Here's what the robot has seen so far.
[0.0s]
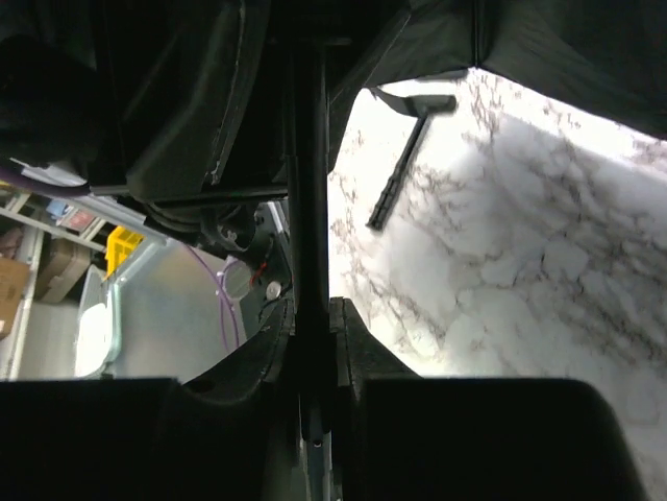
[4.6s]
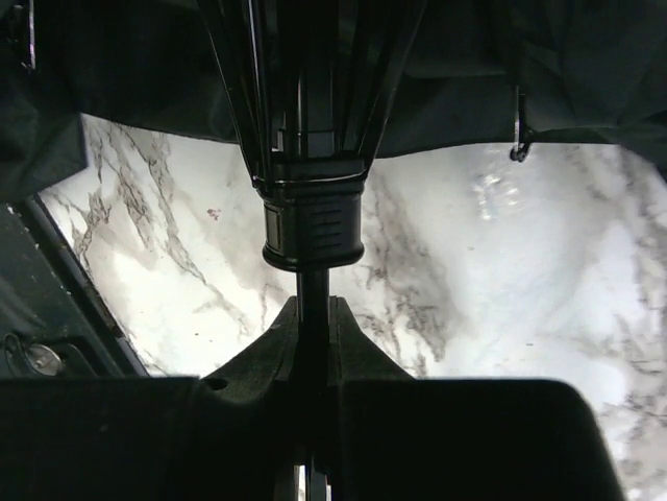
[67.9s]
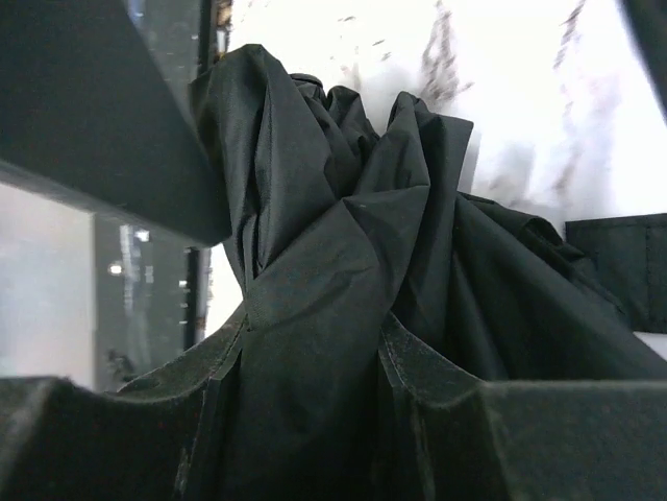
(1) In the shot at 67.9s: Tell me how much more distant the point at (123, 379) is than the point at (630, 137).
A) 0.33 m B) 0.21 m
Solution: B
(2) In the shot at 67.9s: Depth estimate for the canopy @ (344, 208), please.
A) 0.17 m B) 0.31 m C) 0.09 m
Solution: C
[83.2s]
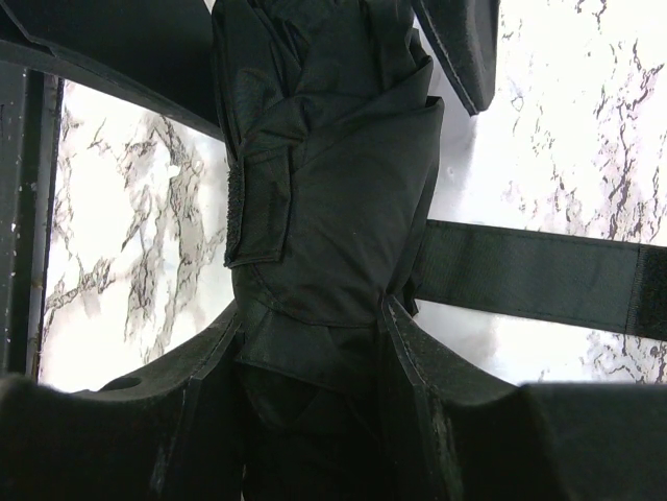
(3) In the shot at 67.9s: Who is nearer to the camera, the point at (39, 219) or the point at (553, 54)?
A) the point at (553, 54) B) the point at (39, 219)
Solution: A
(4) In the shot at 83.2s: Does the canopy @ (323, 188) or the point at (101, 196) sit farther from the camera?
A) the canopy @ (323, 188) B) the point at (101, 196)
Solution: B
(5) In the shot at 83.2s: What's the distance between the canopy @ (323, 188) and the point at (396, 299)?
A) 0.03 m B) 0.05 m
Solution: B
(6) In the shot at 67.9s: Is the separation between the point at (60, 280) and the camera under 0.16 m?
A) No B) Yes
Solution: A
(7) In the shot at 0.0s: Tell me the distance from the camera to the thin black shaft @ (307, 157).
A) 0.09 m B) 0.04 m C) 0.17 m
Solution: A
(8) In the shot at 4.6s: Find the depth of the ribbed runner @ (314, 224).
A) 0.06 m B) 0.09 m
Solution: B
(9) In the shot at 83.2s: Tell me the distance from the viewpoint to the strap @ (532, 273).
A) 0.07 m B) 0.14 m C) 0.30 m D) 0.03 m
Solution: B
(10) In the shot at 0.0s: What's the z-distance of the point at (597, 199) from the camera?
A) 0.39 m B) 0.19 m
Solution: A
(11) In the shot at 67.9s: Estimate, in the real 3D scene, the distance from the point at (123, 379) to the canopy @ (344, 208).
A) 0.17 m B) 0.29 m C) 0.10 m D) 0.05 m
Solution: B
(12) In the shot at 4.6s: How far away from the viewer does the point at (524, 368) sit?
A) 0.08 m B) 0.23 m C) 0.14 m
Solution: B
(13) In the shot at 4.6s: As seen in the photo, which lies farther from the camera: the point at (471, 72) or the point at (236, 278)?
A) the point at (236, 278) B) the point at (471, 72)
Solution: A
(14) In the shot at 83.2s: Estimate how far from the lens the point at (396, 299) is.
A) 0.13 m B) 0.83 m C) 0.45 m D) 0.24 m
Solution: A
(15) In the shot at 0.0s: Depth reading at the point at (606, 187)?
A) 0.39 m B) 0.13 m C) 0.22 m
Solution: A
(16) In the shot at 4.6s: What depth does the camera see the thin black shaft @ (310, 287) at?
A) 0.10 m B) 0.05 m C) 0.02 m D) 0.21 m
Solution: A
